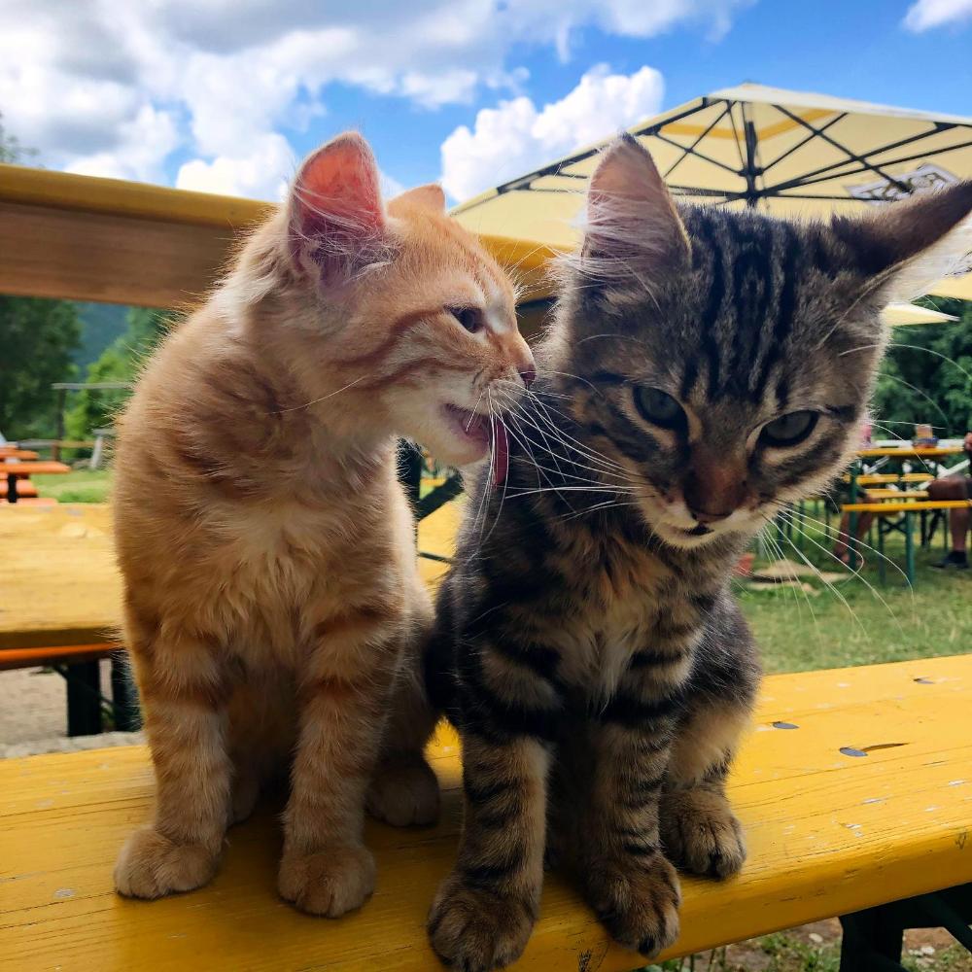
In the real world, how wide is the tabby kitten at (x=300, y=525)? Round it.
10 cm.
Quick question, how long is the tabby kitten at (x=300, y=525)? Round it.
26 cm.
